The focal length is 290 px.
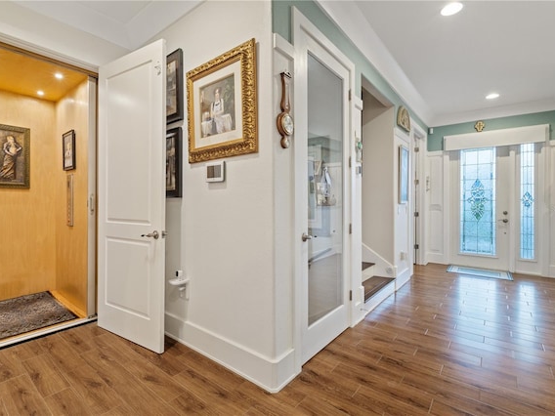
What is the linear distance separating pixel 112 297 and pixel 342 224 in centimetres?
214

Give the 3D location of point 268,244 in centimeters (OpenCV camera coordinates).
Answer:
(-6, 23, 176)

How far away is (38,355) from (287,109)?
2.52 metres

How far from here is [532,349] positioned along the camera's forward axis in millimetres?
2320

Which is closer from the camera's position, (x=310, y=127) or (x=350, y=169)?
(x=310, y=127)

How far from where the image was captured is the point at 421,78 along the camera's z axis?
3.90 m

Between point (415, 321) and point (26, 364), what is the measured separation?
321 cm

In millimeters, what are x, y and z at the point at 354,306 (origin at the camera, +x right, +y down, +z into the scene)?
(721, 926, 2715)

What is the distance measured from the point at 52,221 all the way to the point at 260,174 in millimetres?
3297

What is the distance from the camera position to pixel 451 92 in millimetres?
4350

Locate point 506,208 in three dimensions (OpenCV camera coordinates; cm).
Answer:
(389, 1, 496)

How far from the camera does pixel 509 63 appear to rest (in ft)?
11.4

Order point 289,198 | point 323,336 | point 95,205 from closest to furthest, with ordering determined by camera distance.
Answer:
point 289,198, point 323,336, point 95,205

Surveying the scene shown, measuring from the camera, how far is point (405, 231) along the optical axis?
422 cm

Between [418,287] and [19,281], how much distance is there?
16.6ft

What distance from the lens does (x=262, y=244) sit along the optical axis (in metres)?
1.79

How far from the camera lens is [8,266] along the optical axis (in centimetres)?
326

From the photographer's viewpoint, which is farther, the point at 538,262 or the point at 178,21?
the point at 538,262

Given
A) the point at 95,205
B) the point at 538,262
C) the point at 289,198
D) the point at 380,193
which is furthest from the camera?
the point at 538,262

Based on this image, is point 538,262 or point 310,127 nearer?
point 310,127

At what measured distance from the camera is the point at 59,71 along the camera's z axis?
2.70 meters

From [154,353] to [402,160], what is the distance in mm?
3725

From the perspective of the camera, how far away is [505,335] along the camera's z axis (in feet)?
8.36
